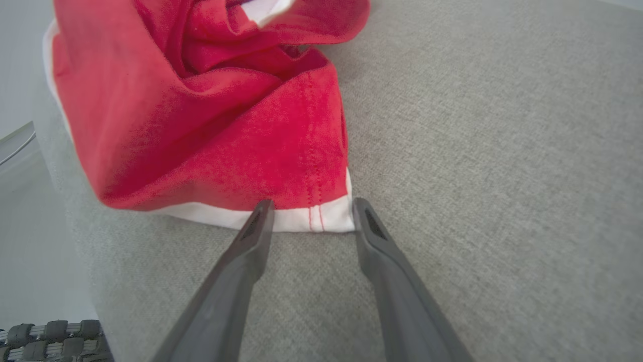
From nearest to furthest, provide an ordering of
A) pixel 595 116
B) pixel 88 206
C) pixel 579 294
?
pixel 579 294 < pixel 595 116 < pixel 88 206

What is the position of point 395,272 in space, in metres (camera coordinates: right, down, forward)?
(0.022, 0.022, 0.072)

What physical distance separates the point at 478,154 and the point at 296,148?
7.7 cm

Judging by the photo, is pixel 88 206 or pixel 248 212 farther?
pixel 88 206

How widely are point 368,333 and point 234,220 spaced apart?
7.3 cm

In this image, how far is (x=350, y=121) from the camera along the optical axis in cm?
12.2

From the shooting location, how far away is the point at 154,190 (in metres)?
0.107

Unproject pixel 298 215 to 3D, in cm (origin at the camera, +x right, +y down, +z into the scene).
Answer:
(-1.0, 0.7, 10.5)

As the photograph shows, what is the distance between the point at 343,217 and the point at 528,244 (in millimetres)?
65

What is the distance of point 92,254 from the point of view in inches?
4.85

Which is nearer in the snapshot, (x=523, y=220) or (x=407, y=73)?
(x=523, y=220)

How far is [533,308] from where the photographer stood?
7.3cm

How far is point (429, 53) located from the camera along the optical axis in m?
0.137

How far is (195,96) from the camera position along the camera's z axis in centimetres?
9.3

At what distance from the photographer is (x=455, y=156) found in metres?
0.102

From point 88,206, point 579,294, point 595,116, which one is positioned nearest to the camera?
point 579,294

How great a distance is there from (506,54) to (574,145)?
6.5cm

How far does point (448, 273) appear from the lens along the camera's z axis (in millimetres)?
83

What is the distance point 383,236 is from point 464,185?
0.134 ft

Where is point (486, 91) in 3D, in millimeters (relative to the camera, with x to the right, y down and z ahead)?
(79, -51, 117)

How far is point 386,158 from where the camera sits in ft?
0.355

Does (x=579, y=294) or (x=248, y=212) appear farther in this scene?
(x=248, y=212)

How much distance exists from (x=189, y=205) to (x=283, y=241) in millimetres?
50
